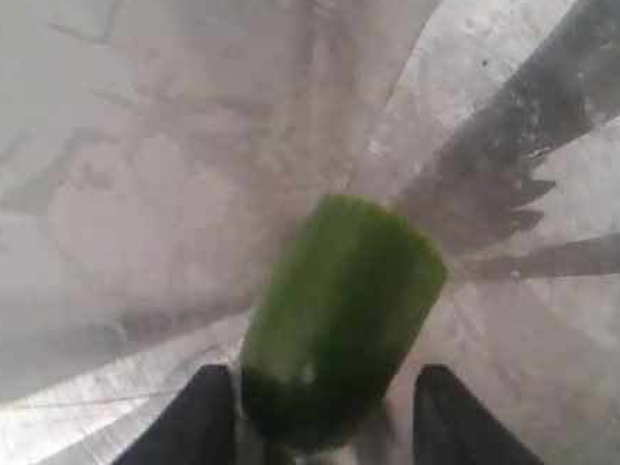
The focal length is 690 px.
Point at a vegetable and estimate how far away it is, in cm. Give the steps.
Location: (340, 320)
Edge pixels: (267, 442), (396, 215)
Size in pixels = √((396 - 267)² + (442 - 215)²) = 261 px
Real size ≈ 4.4 cm
Depth = focal length · real size / size in pixels = 690 · 4.4 / 261 = 11.6 cm
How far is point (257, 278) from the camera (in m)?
0.142
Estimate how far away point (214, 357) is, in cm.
13.9
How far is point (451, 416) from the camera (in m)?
0.096
